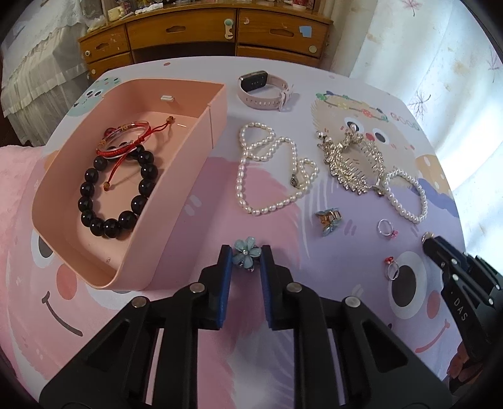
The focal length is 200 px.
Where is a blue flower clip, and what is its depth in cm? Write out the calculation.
Position in the image: (247, 250)
Opposite edges: (239, 266), (252, 237)
Size in the image = √((252 − 239)² + (266 − 237)²) = 32 px
Real size ≈ 2.2 cm
Depth = focal length × real size ÷ size in the image = 200 × 2.2 ÷ 32 = 13.8 cm
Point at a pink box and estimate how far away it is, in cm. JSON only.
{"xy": [132, 176], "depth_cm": 15.3}
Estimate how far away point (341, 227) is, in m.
0.15
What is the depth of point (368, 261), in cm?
13.6
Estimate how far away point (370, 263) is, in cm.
13.5
